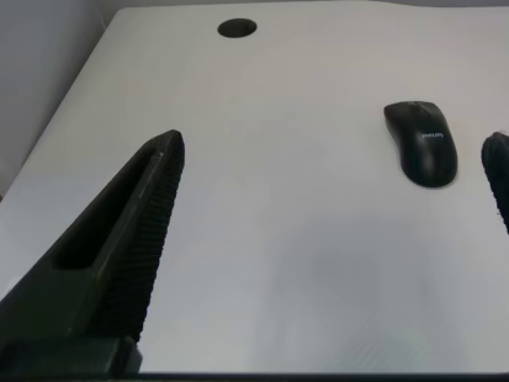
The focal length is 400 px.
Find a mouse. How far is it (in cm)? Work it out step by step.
Pixel: (415, 121)
Opposite edges: (399, 151), (451, 133)
Span in the image = √((451 − 399)² + (151 − 133)²) = 55 px
True span ≈ 5.1 cm
Depth = focal length × true span / span in the image = 400 × 5.1 / 55 = 37.1 cm
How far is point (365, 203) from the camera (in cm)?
36.9
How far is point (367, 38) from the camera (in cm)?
57.3
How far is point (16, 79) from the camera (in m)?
0.417
